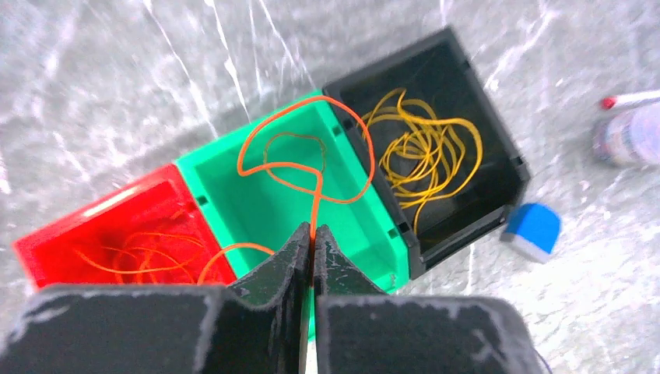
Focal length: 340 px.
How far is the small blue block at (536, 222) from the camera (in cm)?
34.0
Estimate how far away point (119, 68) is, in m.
0.317
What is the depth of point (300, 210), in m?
0.325
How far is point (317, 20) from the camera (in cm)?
34.0
